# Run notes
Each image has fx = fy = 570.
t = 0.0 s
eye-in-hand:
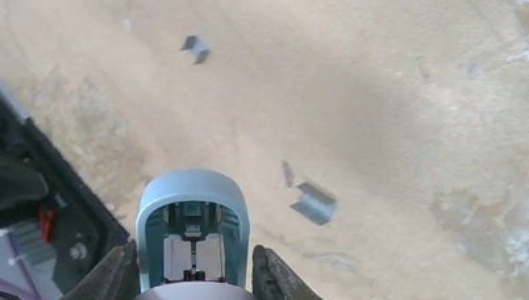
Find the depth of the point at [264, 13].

0.287 meters

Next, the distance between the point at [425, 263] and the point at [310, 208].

0.063 meters

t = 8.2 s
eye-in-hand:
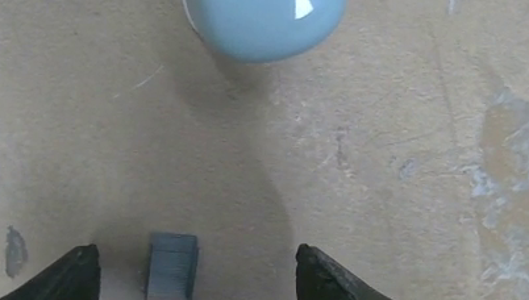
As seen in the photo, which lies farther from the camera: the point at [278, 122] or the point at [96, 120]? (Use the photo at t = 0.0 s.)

The point at [96, 120]

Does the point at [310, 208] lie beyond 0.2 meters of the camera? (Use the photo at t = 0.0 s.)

Yes

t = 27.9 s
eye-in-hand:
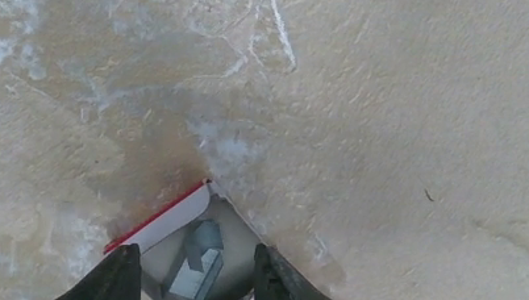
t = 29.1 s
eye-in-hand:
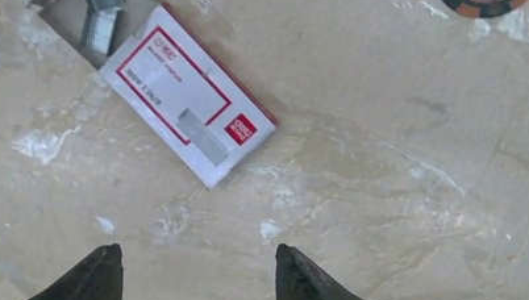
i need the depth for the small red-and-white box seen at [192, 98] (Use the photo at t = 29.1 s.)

0.233 meters

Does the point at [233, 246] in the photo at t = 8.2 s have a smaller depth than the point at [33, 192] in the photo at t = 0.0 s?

Yes

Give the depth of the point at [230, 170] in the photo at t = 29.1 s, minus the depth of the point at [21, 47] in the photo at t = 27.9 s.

0.103 meters

